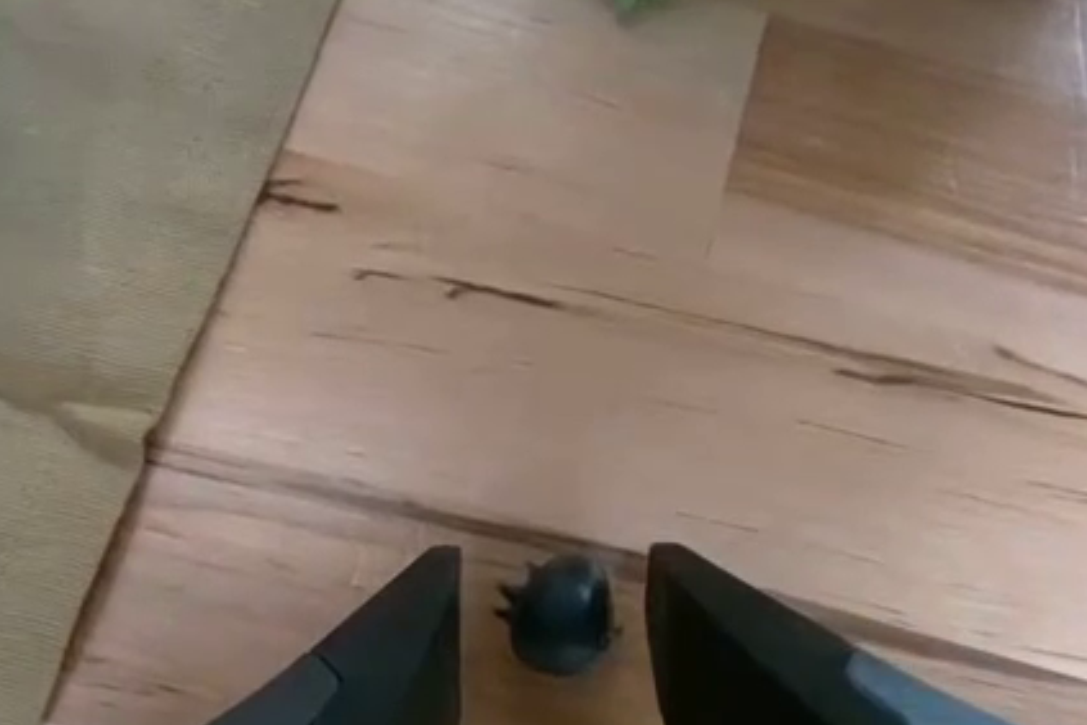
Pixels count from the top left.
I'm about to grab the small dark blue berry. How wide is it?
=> 0.014 metres
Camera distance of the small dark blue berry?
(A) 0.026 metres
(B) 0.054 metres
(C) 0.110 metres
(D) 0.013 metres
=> (C)
